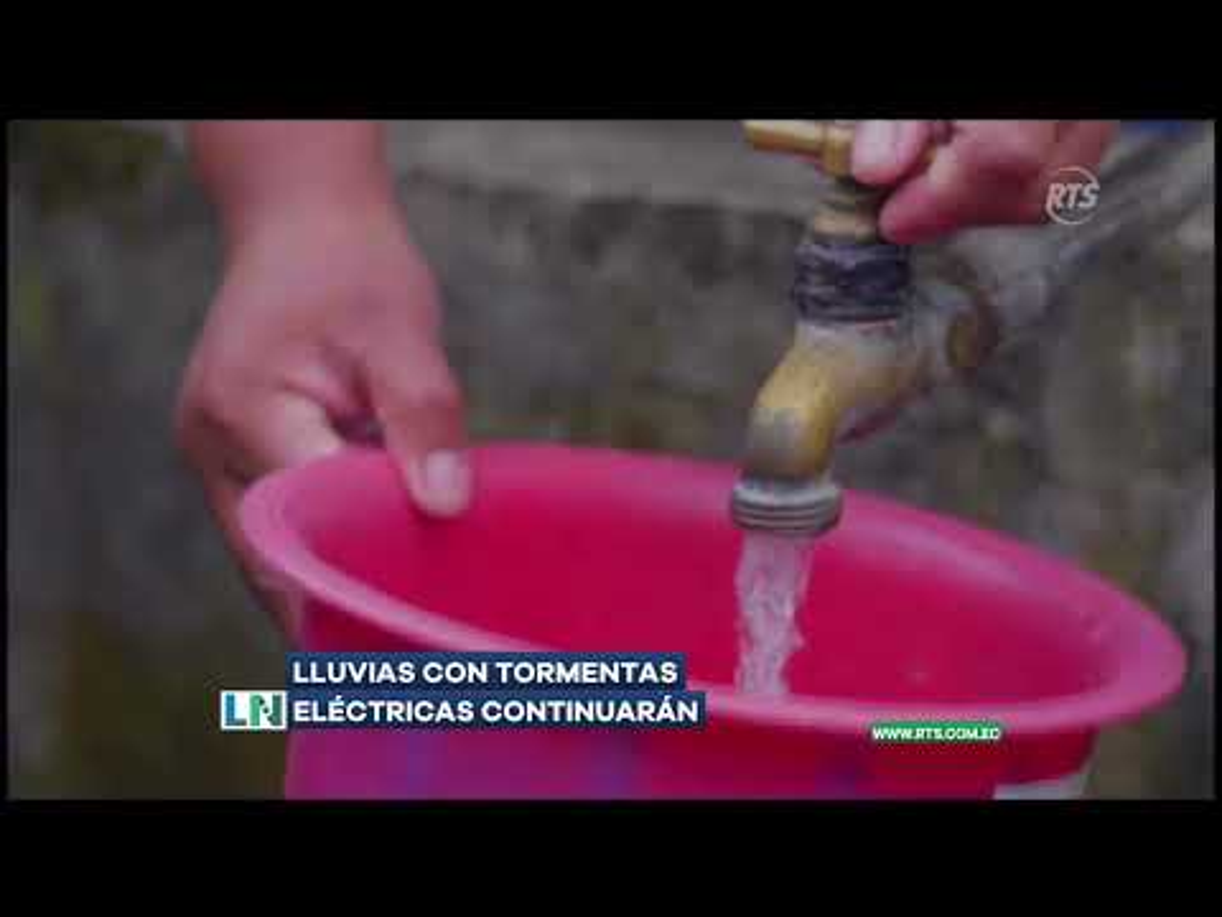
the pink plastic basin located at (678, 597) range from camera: 0.936 metres.
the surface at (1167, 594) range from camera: 1.004 metres.
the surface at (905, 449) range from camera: 1.055 metres.
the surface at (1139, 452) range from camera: 0.998 metres.
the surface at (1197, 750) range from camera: 1.003 metres.
